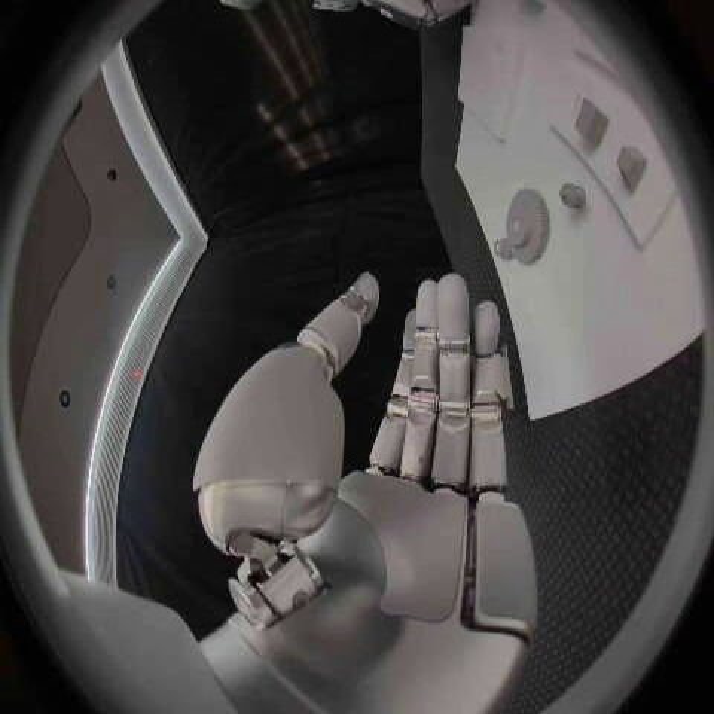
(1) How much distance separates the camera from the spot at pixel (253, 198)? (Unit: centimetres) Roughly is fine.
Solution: 122 cm
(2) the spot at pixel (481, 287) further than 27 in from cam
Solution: no
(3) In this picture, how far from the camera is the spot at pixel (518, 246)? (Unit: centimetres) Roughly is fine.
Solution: 15 cm
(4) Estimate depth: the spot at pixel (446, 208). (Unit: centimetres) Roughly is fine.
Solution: 37 cm
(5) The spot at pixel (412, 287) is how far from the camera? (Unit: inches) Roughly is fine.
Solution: 31 in
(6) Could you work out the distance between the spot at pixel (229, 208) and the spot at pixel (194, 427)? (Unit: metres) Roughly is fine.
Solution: 1.35 m
